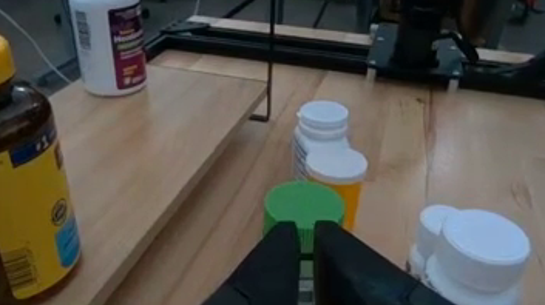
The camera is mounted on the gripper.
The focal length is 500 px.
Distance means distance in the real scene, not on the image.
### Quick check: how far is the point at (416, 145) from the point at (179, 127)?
25.1 centimeters

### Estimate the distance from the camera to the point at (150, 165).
39.7 centimeters

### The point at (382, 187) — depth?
46.3 centimeters

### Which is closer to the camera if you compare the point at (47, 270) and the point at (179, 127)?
the point at (47, 270)

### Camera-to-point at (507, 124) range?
58.6 centimeters

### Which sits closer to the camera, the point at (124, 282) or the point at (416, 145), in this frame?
the point at (124, 282)

